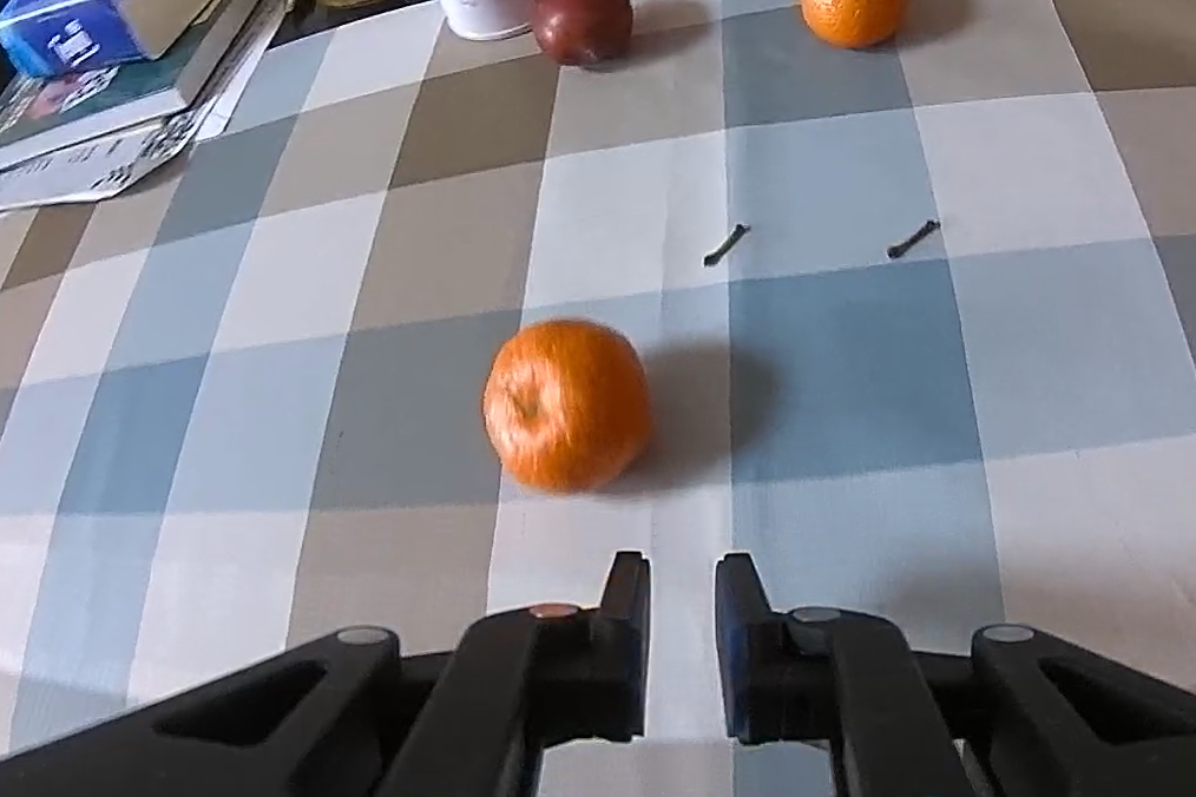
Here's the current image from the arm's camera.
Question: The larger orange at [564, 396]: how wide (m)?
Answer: It's about 0.04 metres across.

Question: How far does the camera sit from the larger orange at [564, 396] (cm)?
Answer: I'd estimate 21 centimetres.

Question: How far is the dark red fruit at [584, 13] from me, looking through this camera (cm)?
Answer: Roughly 30 centimetres from the viewpoint.

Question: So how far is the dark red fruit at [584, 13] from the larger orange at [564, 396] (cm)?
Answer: They're about 16 centimetres apart.

